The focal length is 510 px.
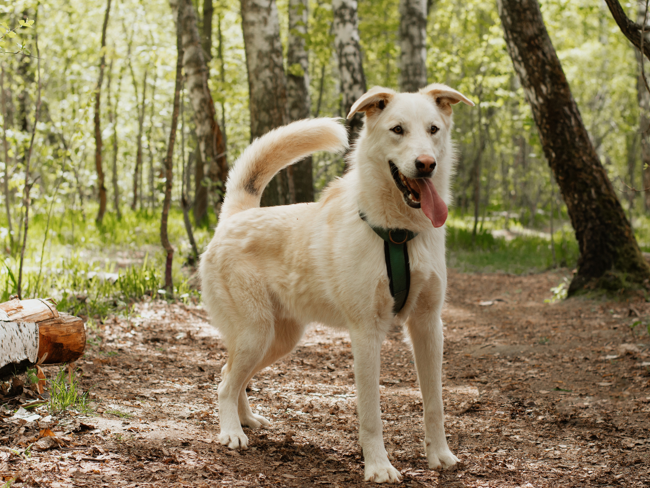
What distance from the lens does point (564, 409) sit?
3184 mm

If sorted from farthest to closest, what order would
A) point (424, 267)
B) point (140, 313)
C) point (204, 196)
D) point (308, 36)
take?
1. point (204, 196)
2. point (308, 36)
3. point (140, 313)
4. point (424, 267)

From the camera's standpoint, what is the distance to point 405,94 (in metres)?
2.65

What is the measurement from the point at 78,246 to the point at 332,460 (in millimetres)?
6109

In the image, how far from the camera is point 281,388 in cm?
374

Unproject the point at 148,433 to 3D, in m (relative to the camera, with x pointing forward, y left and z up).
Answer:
(2.58, 0.89, -0.96)

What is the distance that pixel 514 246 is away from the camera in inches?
380

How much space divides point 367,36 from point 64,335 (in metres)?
12.3

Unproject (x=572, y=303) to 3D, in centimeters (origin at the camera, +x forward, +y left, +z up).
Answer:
(553, -271, -65)

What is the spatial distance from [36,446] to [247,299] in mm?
1186

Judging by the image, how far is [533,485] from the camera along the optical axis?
2320 mm

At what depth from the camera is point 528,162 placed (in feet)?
58.6

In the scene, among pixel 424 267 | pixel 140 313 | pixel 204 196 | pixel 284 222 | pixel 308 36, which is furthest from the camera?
pixel 204 196

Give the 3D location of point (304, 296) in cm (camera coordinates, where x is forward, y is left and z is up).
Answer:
(279, 11, -29)

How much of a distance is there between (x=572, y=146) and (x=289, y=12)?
18.8ft

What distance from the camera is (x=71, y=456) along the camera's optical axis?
7.29 ft

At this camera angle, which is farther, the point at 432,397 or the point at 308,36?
the point at 308,36

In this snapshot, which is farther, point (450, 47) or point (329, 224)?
point (450, 47)

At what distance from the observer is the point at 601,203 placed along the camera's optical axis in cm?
546

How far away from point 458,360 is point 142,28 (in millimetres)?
7546

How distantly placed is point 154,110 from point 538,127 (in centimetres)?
1353

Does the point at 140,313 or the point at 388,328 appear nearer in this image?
the point at 388,328

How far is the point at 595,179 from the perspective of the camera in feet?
18.0
